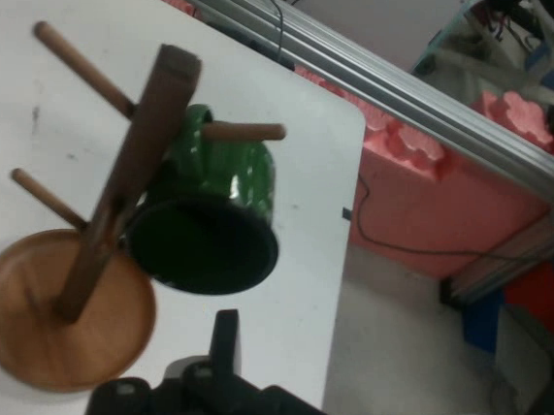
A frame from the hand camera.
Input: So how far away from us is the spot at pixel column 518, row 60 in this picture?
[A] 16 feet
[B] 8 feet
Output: [B] 8 feet
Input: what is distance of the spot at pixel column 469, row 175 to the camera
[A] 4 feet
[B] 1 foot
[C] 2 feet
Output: [A] 4 feet
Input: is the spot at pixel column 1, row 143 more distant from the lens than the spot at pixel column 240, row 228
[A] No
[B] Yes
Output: [B] Yes
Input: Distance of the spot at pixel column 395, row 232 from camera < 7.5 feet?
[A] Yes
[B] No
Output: [A] Yes
